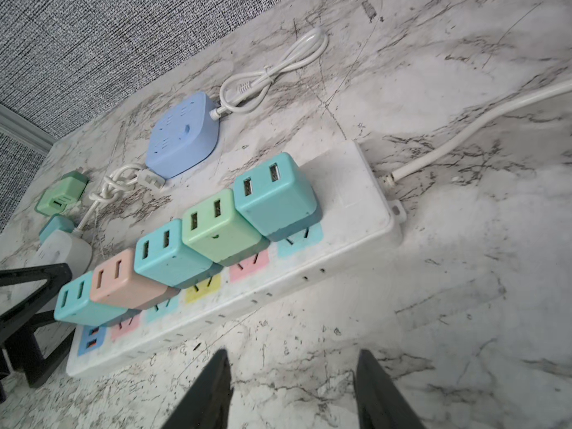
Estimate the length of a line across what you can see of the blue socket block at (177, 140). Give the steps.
Actual size ≈ 10.3 cm
Edge pixels: (145, 162), (210, 118)
Apparent size = √((210 - 145)² + (162 - 118)²) = 78 px
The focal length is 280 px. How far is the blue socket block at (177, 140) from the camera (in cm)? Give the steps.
Distance = focal length · actual size / apparent size = 280 · 10.3 / 78 = 37.0 cm
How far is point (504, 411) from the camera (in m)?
0.13
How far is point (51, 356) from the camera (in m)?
0.26
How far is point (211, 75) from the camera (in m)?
0.46
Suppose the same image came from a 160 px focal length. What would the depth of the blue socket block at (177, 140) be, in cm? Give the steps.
Distance = focal length · actual size / apparent size = 160 · 10.3 / 78 = 21.1 cm
